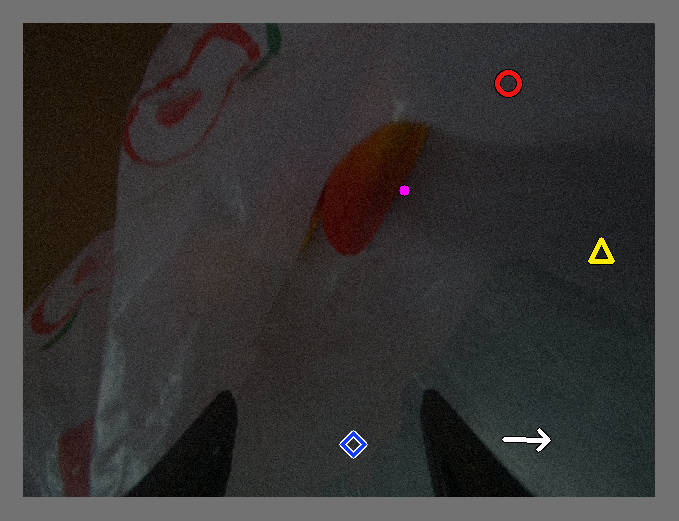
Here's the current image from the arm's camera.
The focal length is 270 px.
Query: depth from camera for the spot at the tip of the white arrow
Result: 5.5 inches.
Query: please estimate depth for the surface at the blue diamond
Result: 8.6 inches.
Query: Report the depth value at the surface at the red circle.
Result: 5.8 inches.
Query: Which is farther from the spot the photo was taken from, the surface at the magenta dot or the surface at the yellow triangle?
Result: The surface at the magenta dot.
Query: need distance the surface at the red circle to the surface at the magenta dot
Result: 3.0 inches.
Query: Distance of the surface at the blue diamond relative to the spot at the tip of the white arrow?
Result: 5.2 inches.
